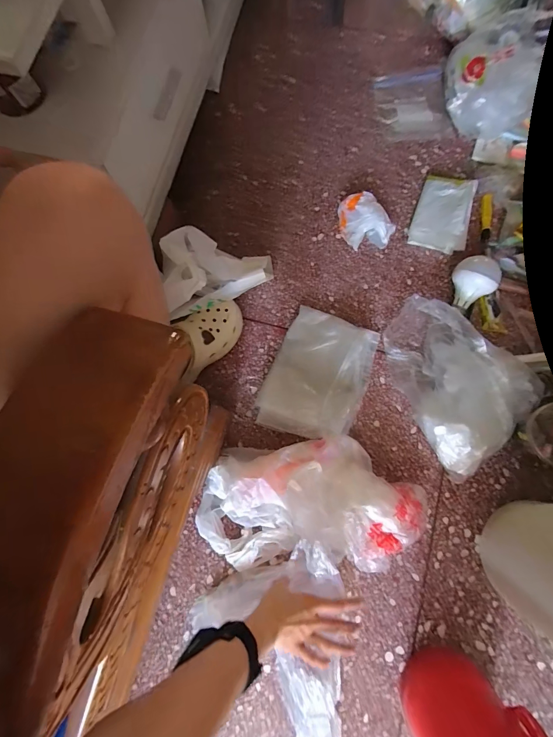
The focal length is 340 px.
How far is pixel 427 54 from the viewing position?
95.3 cm

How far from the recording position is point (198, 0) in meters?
0.629

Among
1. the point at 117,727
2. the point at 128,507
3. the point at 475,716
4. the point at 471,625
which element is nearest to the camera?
the point at 117,727

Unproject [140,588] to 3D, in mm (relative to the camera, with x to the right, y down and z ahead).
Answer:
(-200, 324, 497)

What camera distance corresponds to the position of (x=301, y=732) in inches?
23.86

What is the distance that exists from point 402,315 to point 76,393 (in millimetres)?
709

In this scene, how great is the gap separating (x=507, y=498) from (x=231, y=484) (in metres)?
0.564

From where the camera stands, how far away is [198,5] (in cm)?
63.6

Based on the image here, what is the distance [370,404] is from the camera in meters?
0.748

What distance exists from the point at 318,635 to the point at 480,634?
1.251 ft

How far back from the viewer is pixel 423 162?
2.867 ft

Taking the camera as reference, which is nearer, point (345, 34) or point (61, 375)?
point (61, 375)

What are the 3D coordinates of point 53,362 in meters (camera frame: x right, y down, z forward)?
(-0.168, -0.005, 0.256)

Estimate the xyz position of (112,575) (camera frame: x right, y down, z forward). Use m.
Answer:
(-0.183, 0.232, 0.379)

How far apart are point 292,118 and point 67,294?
2.886 feet

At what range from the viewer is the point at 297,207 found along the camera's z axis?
2.798ft

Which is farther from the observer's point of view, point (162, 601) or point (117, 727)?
point (162, 601)

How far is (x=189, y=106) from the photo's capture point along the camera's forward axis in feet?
2.323

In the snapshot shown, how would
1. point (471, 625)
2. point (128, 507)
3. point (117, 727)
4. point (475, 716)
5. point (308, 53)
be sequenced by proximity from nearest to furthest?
point (117, 727)
point (128, 507)
point (475, 716)
point (471, 625)
point (308, 53)

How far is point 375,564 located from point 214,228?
816 millimetres

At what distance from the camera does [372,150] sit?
879 millimetres

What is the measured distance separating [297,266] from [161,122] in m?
0.387

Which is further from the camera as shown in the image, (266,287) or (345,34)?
(345,34)
